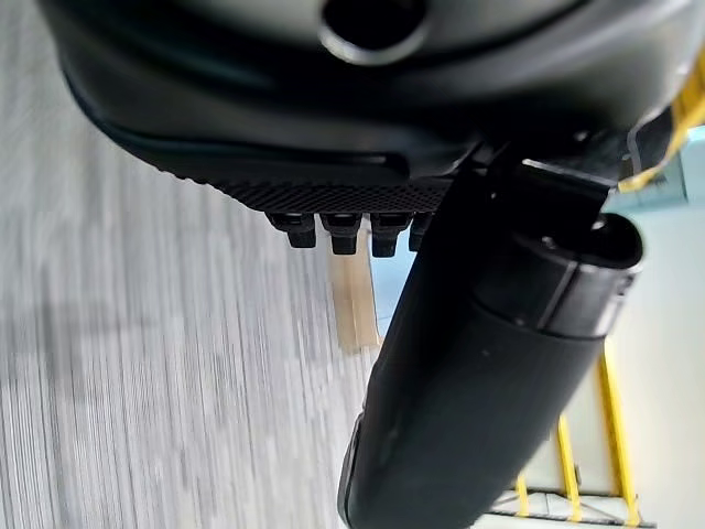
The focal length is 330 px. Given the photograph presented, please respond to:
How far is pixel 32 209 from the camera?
52.0 cm

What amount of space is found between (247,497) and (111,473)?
345mm

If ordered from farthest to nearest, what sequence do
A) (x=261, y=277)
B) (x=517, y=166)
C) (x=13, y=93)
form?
1. (x=261, y=277)
2. (x=13, y=93)
3. (x=517, y=166)

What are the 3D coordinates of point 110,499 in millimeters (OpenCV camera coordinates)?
(-429, 369, 552)

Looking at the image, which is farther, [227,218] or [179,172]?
[227,218]

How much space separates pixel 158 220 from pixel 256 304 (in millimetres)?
328

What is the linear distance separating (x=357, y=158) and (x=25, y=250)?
689mm

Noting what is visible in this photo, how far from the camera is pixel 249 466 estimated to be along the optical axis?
0.83 m

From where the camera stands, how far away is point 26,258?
50.5 centimetres

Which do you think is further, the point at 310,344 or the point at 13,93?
the point at 310,344

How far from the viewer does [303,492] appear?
98.5cm

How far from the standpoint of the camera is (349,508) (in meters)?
0.08

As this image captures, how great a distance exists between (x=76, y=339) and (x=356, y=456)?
67.6cm

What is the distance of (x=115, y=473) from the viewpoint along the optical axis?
566 mm

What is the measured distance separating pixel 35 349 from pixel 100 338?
9.0 cm

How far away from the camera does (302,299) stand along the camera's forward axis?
44.85 inches

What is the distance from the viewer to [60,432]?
1.664 ft

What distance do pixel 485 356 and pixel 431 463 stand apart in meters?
0.03

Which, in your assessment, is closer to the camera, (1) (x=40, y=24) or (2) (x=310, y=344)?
(1) (x=40, y=24)

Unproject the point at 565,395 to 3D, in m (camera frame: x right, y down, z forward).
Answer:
(0.030, 0.018, 0.052)

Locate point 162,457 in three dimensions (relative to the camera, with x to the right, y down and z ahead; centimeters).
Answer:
(-39.5, 34.5, 64.2)

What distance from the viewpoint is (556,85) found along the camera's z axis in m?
0.04

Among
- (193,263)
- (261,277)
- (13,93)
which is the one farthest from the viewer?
(261,277)
